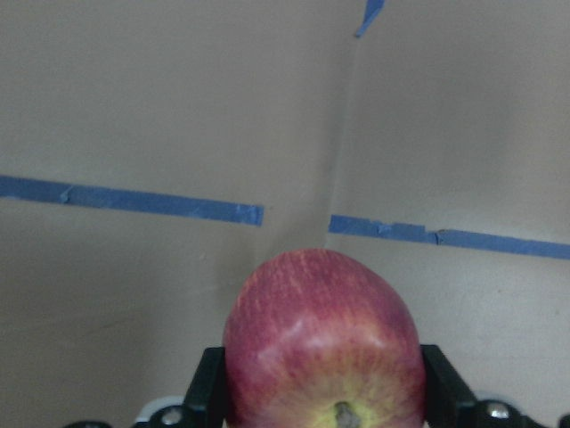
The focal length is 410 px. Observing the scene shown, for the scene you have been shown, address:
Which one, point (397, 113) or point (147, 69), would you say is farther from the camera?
point (397, 113)

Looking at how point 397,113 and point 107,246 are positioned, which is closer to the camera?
point 107,246

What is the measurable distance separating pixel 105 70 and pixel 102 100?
1.3cm

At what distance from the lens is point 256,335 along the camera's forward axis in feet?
0.437

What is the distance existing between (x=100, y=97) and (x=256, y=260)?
0.102m

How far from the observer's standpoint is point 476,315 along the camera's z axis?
0.784 feet

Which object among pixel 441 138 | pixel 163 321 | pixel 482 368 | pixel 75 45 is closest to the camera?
pixel 75 45

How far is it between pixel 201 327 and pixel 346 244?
0.276 ft

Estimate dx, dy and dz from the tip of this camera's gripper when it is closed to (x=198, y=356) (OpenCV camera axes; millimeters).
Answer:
(-56, 12, 42)

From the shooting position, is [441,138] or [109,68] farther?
[441,138]

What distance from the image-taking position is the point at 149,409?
0.194 meters

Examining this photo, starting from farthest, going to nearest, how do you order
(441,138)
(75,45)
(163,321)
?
(441,138), (163,321), (75,45)

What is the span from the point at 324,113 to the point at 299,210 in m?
0.050

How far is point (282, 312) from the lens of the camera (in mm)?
135

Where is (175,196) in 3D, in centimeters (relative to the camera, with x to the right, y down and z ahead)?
(-5.3, -0.8, 19.2)

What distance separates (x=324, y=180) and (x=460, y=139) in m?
0.081

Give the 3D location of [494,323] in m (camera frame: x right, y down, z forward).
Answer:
(0.121, 0.065, 0.243)

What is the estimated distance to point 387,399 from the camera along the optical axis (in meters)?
0.127

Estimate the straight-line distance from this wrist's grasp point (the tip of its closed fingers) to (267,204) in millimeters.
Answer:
79

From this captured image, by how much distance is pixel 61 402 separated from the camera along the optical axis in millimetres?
189

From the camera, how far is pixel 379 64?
20.8 centimetres

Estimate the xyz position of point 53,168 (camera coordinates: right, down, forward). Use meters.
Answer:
(-0.102, -0.019, 0.178)

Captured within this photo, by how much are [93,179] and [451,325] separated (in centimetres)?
20.3

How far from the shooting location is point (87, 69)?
0.177 m

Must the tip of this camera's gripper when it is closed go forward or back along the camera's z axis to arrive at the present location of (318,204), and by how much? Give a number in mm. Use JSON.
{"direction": "forward", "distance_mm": 48}

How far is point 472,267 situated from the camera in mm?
235

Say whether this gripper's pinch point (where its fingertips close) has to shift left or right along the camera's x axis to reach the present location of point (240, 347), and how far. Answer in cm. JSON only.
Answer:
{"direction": "left", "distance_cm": 2.8}
